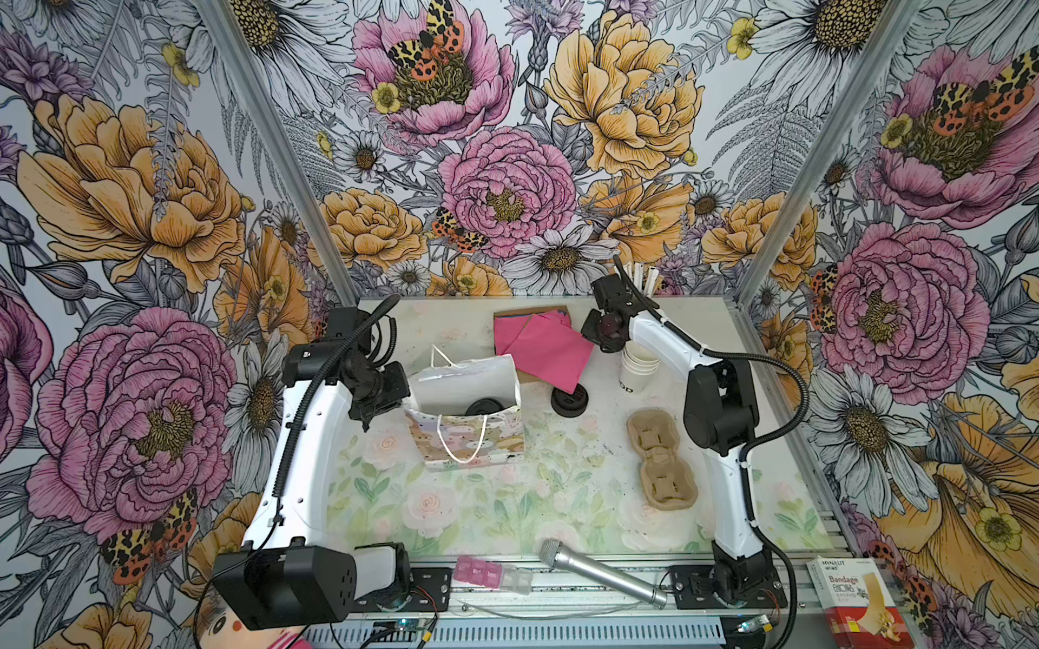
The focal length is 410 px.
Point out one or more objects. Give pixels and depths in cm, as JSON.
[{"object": "pink plastic clip box", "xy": [478, 571], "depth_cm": 75.6}, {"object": "bandage box red white", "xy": [854, 595], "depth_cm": 71.6}, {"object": "silver microphone", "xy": [553, 553], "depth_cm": 75.8}]
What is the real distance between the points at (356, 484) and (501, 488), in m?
0.31
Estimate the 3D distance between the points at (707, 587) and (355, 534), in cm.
67.8
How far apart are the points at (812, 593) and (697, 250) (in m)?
0.82
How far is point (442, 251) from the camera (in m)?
1.15
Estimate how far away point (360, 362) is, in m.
0.54
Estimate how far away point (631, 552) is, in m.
0.80
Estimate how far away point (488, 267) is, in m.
1.19
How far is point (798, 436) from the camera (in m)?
1.01
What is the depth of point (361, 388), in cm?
58.4
